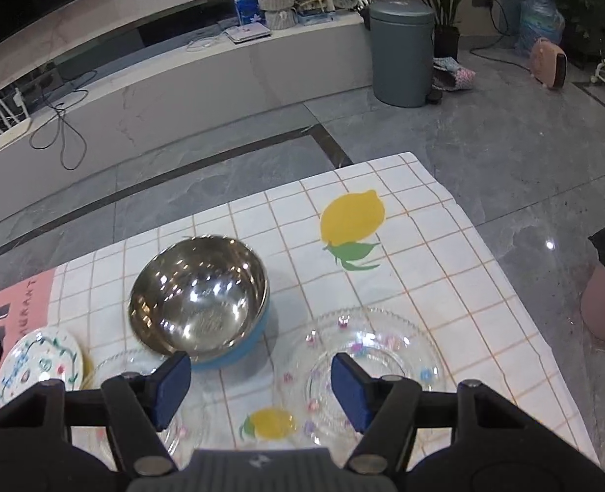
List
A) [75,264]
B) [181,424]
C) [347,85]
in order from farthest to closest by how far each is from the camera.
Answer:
[347,85]
[75,264]
[181,424]

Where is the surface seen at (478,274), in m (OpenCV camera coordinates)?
(0.189, 0.028, 0.362)

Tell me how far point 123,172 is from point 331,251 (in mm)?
1176

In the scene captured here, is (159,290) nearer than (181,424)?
No

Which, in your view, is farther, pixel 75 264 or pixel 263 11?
pixel 263 11

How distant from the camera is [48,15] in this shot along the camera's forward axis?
97.1 centimetres

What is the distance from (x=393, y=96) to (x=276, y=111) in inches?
18.51

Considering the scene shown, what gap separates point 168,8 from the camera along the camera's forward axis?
3.892ft

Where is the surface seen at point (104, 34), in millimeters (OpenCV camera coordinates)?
(-778, -894, 1168)

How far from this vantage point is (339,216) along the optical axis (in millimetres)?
431

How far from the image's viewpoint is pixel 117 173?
128.5 centimetres

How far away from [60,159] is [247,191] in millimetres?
792

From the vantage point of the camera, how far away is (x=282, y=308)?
0.361 metres

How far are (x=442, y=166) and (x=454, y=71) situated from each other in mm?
570

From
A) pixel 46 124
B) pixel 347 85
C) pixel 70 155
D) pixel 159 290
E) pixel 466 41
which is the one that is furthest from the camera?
pixel 466 41

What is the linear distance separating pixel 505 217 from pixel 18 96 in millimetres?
1820

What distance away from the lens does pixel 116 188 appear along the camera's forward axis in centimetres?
122.0

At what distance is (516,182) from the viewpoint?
1024mm

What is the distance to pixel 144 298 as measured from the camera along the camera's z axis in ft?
1.020

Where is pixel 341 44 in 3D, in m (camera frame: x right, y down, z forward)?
(0.172, -0.794, 1.292)

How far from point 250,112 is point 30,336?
122.1 cm

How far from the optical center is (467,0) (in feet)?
5.000

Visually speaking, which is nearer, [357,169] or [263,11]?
[357,169]
